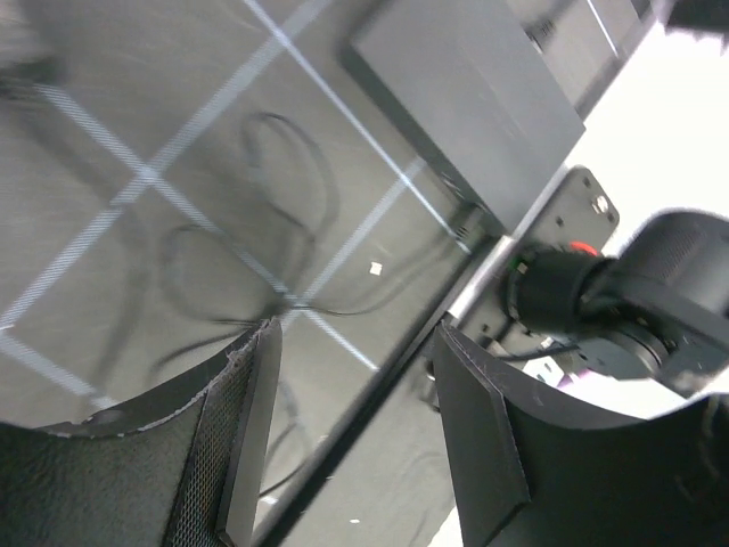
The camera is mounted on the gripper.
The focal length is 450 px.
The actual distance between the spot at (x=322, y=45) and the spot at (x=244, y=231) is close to 12 cm.
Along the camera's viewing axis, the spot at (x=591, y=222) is 35 cm out.
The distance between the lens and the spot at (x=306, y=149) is 26 cm.
